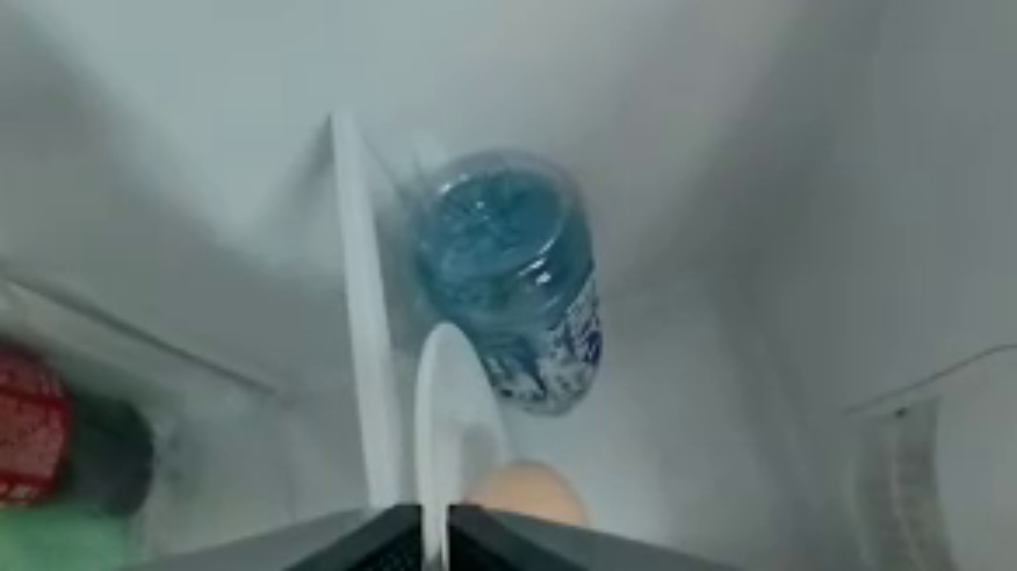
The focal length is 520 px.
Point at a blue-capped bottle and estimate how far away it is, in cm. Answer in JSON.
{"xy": [506, 273], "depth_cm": 18.3}
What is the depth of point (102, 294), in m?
0.259
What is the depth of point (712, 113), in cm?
22.3
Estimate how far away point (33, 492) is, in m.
0.278
